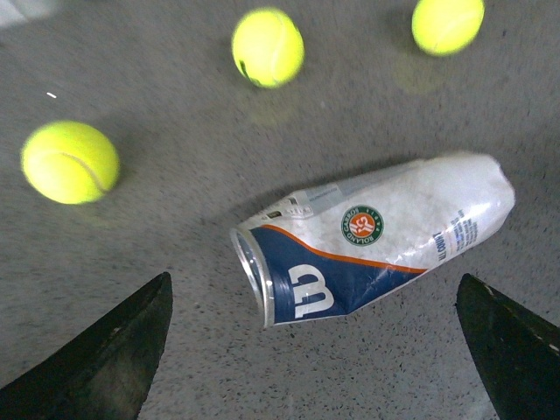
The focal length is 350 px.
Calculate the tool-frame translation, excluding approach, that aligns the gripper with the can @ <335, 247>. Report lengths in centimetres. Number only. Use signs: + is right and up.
3.0, -7.2
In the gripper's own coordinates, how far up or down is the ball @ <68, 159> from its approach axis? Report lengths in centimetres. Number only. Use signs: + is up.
-2.6
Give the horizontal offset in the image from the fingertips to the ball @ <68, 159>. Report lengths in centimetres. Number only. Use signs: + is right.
-17.0
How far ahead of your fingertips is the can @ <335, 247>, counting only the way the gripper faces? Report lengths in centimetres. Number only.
12.2
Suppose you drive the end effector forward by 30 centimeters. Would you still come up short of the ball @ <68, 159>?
no
